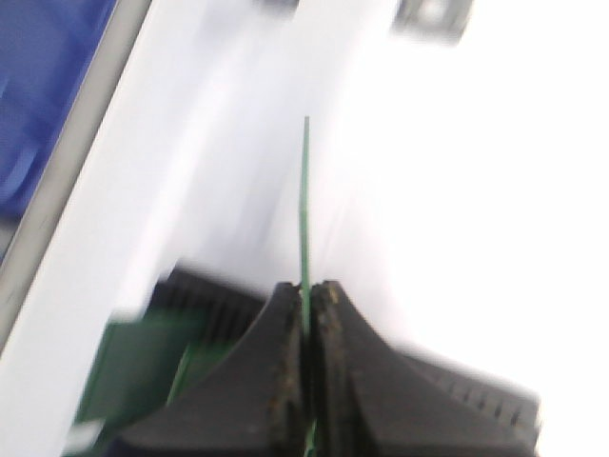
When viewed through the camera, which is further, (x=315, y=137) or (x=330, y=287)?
(x=315, y=137)

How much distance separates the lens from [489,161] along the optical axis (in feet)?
1.14

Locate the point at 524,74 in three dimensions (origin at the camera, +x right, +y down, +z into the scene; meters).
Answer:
(0.167, -0.101, 0.358)

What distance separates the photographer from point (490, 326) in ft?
1.05

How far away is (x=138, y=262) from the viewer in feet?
1.22

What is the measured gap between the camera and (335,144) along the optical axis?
1.212ft

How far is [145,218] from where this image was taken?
0.38 m

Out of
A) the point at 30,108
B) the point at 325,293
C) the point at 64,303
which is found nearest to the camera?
the point at 325,293

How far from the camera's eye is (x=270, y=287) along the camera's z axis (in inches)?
13.78

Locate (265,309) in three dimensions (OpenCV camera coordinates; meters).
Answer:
(-0.009, 0.024, 0.108)

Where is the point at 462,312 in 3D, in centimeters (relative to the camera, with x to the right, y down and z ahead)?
(10.9, 7.3, 32.5)

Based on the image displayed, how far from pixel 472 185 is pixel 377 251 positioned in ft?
0.28

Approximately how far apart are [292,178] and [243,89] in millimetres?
91

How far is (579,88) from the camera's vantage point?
1.144 feet

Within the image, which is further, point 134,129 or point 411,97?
point 134,129

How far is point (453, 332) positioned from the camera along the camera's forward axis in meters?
0.32

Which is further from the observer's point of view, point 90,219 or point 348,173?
point 90,219

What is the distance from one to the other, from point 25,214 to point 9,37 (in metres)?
0.13

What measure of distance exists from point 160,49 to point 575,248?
0.37 m

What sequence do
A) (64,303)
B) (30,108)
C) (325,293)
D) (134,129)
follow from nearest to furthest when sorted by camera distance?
(325,293) → (30,108) → (64,303) → (134,129)

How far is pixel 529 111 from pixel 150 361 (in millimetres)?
314

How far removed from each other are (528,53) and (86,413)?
38.3cm

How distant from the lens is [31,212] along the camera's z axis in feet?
1.18
